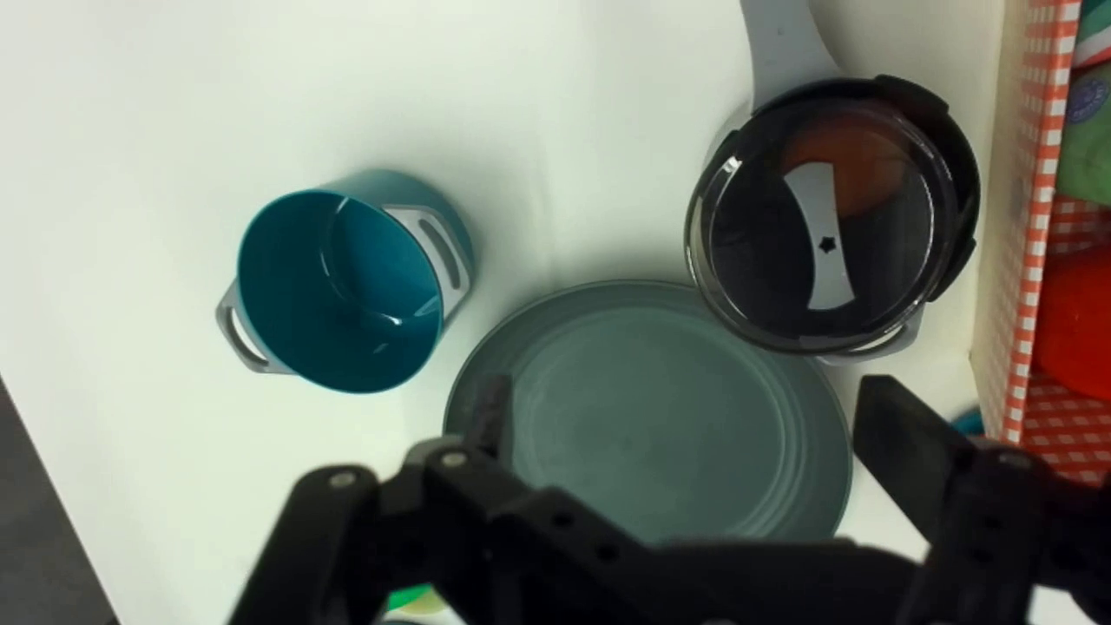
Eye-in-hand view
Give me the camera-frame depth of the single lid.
0.267 m
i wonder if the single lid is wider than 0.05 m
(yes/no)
yes
